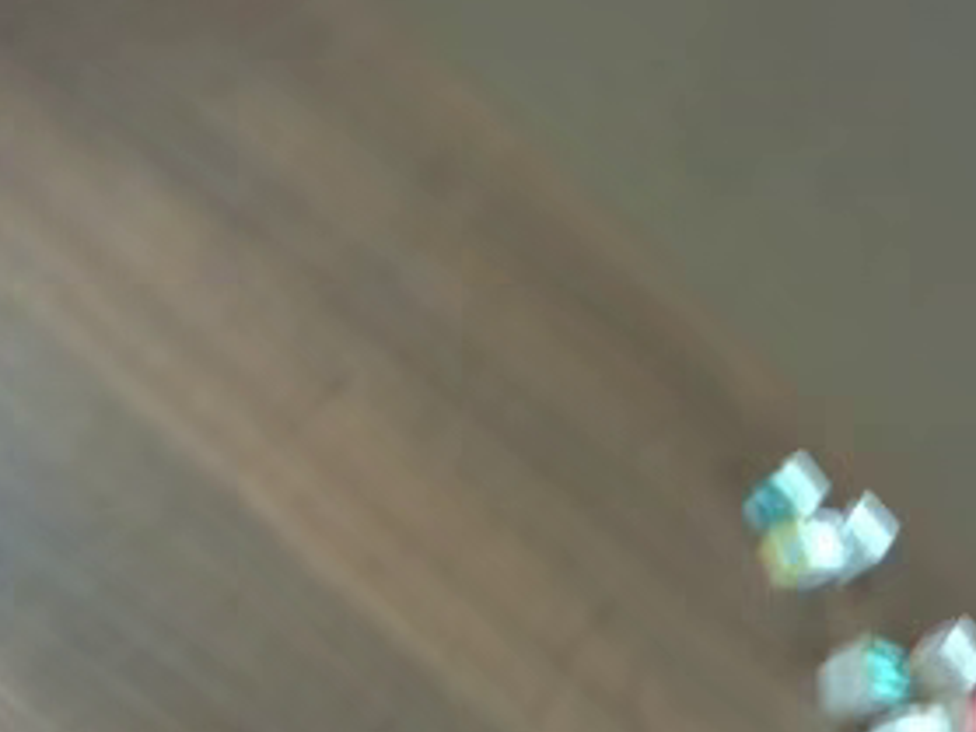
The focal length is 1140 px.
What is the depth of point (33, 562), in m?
0.407
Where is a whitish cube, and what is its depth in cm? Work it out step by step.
Location: (792, 495)
Edge pixels: (753, 527), (819, 470)
Span in pixels = sqrt((819 - 753)^2 + (527 - 470)^2) = 87 px
Real span ≈ 5.2 cm
Depth = focal length * real span / span in pixels = 1140 * 5.2 / 87 = 68.1 cm
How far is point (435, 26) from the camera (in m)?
0.727
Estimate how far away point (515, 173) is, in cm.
71.8
